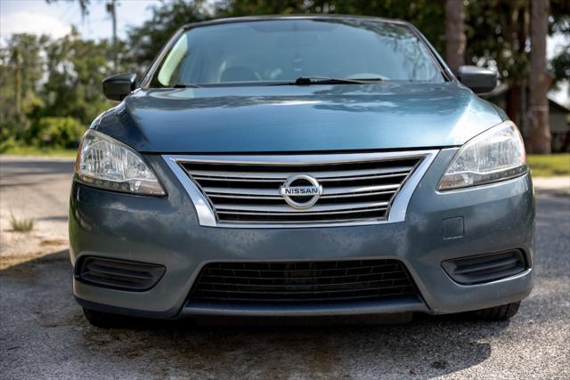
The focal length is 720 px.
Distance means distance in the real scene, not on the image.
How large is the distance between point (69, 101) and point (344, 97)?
60741mm

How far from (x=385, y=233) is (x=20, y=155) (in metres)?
32.0

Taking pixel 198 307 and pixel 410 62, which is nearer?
pixel 198 307

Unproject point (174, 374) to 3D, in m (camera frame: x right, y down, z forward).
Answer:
(-0.42, 0.69, 2.70)

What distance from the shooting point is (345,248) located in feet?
8.29

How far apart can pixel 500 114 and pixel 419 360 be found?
1.12 metres

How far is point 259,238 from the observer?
253cm

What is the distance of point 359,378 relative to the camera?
2629mm

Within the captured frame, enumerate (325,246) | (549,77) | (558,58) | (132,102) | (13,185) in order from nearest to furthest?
(325,246)
(132,102)
(13,185)
(549,77)
(558,58)

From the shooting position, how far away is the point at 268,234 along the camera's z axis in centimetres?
253

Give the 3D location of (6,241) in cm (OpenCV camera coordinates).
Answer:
(-211, 39, 545)

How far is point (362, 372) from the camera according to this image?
8.84ft

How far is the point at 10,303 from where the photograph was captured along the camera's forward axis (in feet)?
12.3

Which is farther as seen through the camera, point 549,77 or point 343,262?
point 549,77

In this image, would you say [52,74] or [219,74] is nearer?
[219,74]

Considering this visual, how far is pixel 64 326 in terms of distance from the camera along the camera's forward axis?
336 centimetres

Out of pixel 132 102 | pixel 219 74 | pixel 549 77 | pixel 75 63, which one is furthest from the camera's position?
pixel 75 63

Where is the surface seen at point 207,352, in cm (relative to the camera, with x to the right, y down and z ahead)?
(-32, 67, 295)

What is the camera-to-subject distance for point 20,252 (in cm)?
513

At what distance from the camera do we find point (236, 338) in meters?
3.13

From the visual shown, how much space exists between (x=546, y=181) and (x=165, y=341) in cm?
964

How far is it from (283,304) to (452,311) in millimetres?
642

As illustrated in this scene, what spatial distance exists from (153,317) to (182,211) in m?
0.43
